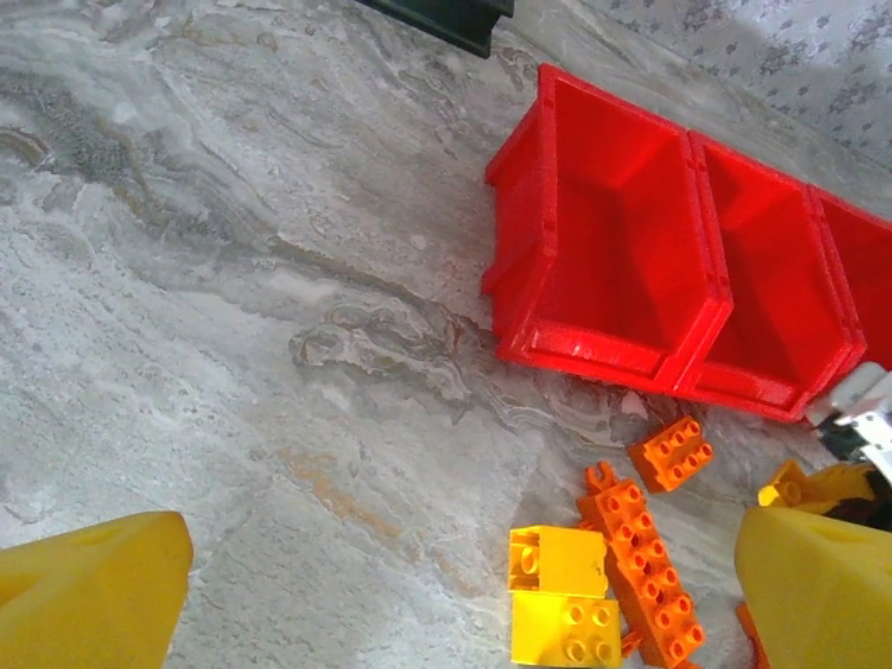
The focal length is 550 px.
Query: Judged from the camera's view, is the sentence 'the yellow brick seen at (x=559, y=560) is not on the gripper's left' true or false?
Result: true
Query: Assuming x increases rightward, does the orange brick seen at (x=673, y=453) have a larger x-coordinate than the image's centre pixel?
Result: yes
